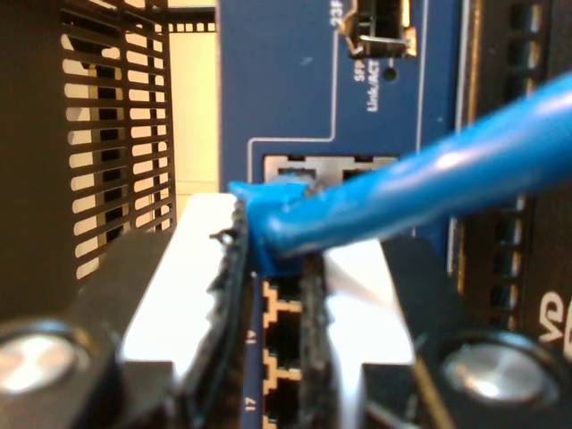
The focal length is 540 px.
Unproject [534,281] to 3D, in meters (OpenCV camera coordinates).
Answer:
(0.041, 0.012, 0.094)

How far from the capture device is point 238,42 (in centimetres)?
10.4

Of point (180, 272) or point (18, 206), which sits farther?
point (18, 206)

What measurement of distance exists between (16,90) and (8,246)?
8.1cm

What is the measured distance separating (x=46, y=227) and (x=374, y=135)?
265 mm

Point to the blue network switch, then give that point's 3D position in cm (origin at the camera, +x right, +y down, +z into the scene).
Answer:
(295, 80), at (0.1, -2.5, 10.4)

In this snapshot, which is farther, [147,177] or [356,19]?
[147,177]

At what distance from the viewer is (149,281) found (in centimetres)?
8.0

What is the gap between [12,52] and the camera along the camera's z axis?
0.281m

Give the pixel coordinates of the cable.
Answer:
[421,179]

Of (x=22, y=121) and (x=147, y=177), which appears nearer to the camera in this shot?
(x=22, y=121)

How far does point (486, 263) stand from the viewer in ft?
0.308

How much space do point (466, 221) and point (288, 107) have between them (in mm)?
39

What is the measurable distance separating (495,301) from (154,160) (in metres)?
0.412

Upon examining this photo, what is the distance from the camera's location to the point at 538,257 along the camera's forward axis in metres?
0.093

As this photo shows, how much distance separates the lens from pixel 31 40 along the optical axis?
11.67 inches

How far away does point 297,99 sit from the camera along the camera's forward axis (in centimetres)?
10.4

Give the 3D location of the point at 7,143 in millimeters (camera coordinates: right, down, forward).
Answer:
(-146, -35, 280)

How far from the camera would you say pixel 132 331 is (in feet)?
0.227
